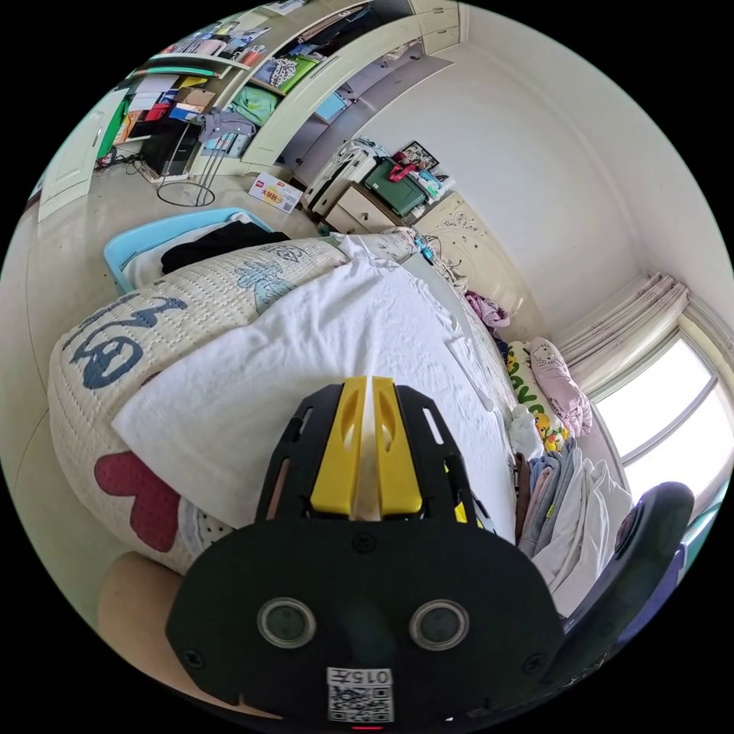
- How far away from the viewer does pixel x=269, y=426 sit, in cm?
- 11.8 cm
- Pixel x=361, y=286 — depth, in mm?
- 328 mm
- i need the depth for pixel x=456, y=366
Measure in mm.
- 445 mm
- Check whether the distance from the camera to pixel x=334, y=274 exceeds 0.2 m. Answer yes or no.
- Yes
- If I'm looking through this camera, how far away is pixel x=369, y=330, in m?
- 0.260 m
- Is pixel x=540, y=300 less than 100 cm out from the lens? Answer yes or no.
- No
